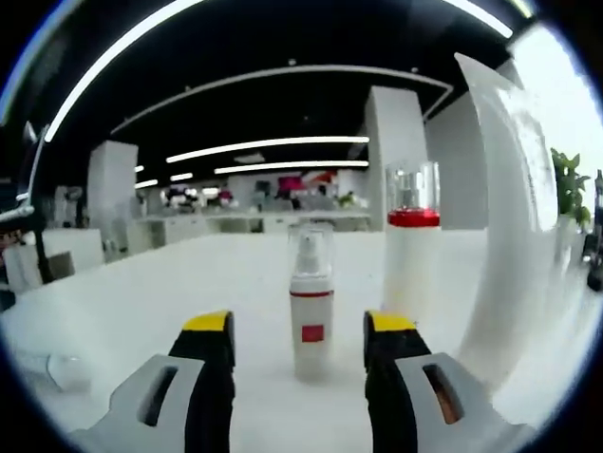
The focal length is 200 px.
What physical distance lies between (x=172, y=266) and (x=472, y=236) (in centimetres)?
109.0

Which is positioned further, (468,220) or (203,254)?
(468,220)

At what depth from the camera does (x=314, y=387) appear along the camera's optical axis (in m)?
0.118

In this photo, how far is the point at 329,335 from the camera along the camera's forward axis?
124mm

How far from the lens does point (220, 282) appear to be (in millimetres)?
338

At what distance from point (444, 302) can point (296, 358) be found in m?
0.224

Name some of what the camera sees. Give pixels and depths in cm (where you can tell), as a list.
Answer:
- white table (188, 293): 28.0 cm
- taller white bottle (411, 263): 13.3 cm
- big frosted bottle (516, 218)
- small white pump bottle (310, 304): 12.2 cm

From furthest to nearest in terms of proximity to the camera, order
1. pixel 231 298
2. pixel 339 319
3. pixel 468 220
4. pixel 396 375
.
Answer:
pixel 468 220 > pixel 231 298 > pixel 339 319 > pixel 396 375

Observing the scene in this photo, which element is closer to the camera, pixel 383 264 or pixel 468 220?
pixel 383 264

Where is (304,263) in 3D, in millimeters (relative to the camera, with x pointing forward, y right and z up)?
(127, 2, -24)

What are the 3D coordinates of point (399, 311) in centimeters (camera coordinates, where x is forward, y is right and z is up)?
(14.0, 8.0, -7.0)

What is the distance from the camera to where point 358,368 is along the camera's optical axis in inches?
5.38

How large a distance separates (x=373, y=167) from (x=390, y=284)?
2871 millimetres

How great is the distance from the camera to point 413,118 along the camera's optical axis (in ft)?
7.262

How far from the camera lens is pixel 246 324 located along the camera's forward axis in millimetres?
212

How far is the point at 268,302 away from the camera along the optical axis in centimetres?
26.9

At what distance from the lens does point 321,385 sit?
121 millimetres

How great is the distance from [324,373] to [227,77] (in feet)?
10.202
